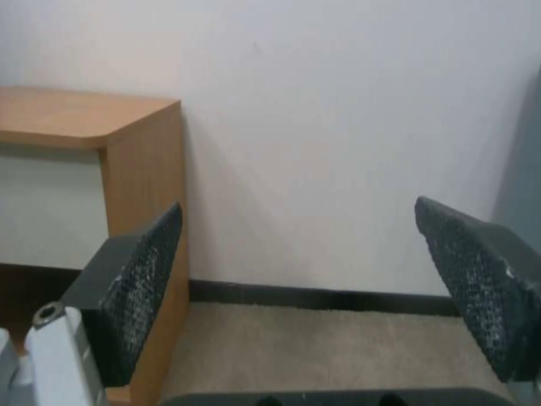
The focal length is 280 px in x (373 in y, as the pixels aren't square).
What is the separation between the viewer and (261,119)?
67.1 cm

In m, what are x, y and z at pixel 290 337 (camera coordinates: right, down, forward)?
(0.053, 0.272, 0.757)

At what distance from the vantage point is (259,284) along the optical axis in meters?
0.816

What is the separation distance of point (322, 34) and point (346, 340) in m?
0.587

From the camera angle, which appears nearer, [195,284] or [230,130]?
[230,130]

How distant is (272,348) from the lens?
2.386ft

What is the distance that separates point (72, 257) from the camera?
434mm

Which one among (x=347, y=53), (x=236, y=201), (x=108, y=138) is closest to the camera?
(x=108, y=138)

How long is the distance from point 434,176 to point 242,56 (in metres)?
0.520

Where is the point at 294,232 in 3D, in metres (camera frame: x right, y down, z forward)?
(0.066, 0.059, 0.757)

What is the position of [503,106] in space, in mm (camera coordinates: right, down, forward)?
(549, -171, 647)

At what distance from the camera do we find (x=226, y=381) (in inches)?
25.58

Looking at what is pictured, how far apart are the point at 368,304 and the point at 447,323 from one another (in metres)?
0.252

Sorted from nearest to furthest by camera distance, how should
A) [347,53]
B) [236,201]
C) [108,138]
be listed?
[108,138], [347,53], [236,201]

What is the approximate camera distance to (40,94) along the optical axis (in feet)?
1.966

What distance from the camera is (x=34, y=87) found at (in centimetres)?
66.3

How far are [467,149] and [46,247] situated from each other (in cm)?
87.6

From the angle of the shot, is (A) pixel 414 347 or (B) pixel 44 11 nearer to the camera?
(B) pixel 44 11

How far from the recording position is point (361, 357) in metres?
0.724

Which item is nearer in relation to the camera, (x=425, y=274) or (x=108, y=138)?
(x=108, y=138)

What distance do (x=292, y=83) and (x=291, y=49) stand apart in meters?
0.055

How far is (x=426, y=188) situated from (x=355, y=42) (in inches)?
13.06

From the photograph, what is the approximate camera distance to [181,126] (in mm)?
673
